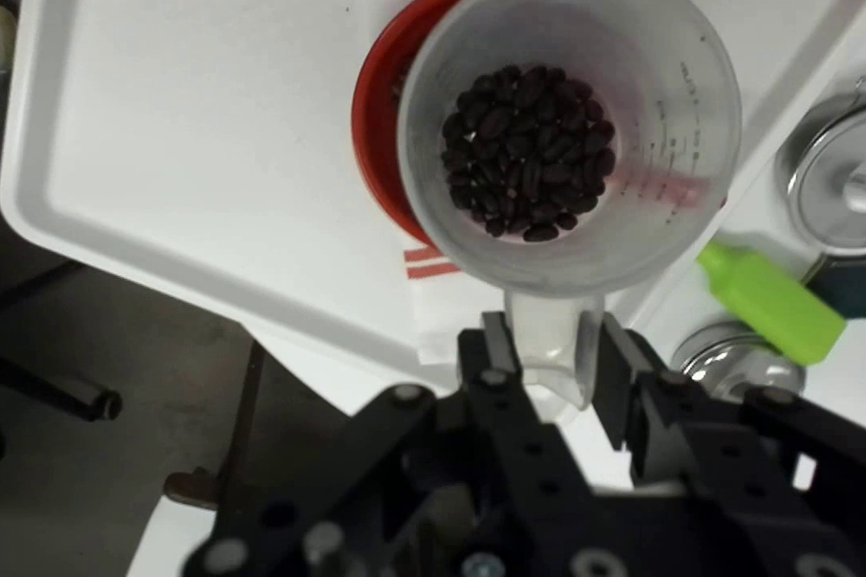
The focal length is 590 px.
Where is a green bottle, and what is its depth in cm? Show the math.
Position in the image: (755, 290)
Edges: (747, 324), (786, 275)
Size in pixels = sqrt((786 - 747)**2 + (324 - 275)**2) = 63 px
Physical size ~ 3.9 cm
Depth = focal length * physical size / size in pixels = 590 * 3.9 / 63 = 36.5 cm
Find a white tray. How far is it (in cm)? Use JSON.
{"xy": [179, 179], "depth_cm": 41.6}
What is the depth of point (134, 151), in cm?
40.7
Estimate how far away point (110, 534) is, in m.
1.818
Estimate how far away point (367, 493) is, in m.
0.098
